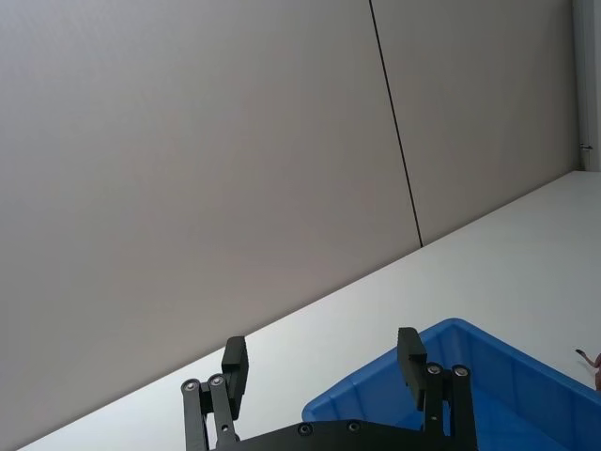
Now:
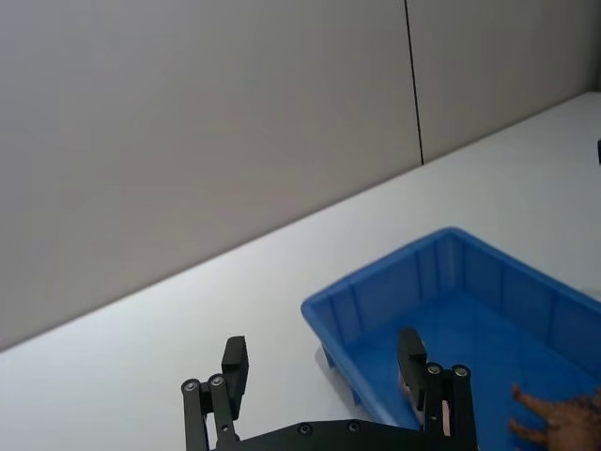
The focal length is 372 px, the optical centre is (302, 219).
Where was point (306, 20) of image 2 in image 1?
[301, 120]
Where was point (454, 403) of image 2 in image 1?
on the gripper
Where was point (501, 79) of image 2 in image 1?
[489, 163]
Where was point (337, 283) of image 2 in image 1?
[339, 384]
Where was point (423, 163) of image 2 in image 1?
[421, 245]
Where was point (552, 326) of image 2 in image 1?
[576, 432]
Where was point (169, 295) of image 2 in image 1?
[165, 396]
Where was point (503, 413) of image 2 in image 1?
out of view
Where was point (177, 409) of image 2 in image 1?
out of view
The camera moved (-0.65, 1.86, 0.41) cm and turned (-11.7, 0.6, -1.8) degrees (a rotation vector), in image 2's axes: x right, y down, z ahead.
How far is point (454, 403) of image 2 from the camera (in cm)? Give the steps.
Same point in image 1: it moves with the camera, so can't triangulate
Estimated depth ≈ 14.4 cm
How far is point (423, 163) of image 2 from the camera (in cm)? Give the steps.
Same point in image 1: (421, 245)
Lens distortion: small
Corrected for the turn = (421, 245) rotated by (11.7, -0.6, 1.8) degrees = (418, 172)
Shift in y = 172 - 163 = 9 px, too small to triangulate
Estimated depth ≈ 68.0 cm
